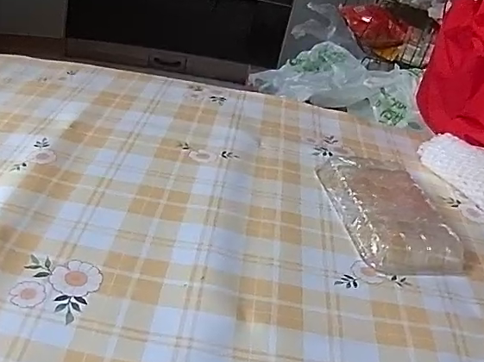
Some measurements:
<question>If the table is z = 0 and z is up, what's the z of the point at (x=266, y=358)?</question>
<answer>~0.0cm.</answer>
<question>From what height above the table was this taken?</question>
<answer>~26.5cm.</answer>
